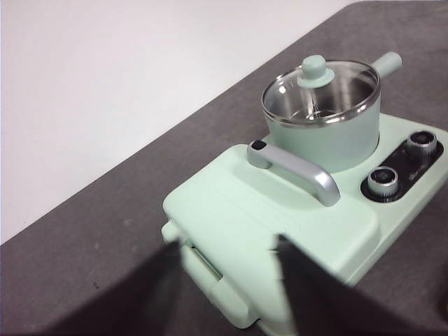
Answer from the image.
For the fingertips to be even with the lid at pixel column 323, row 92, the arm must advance 35.3 cm.
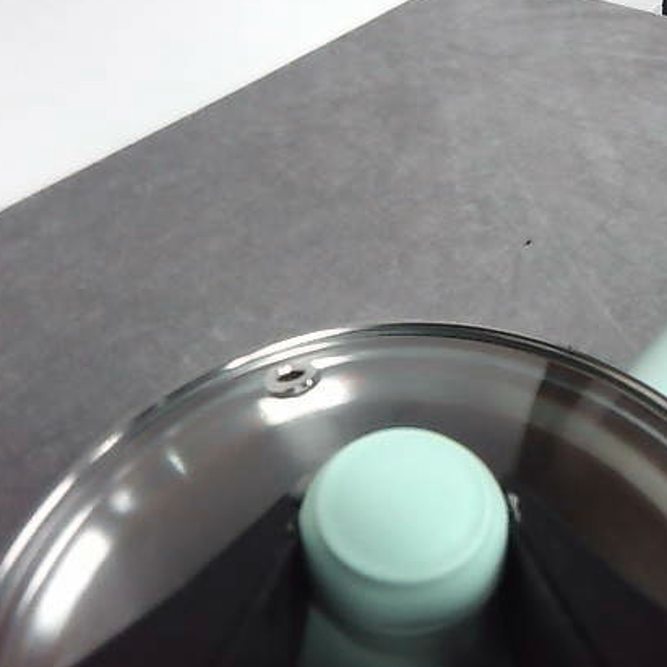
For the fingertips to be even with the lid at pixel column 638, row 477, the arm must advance 4.0 cm.
